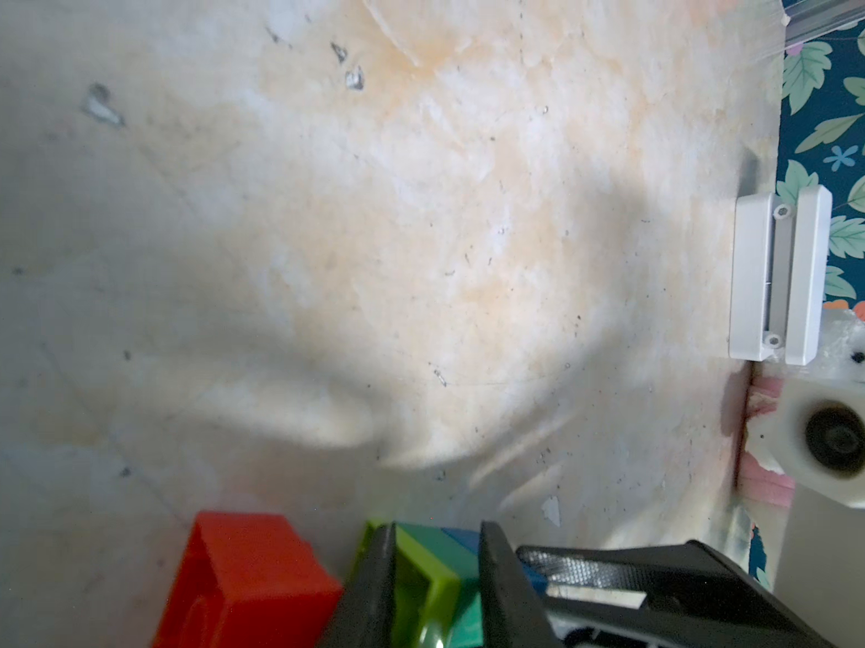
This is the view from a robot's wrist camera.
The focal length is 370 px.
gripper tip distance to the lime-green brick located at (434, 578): 10 mm
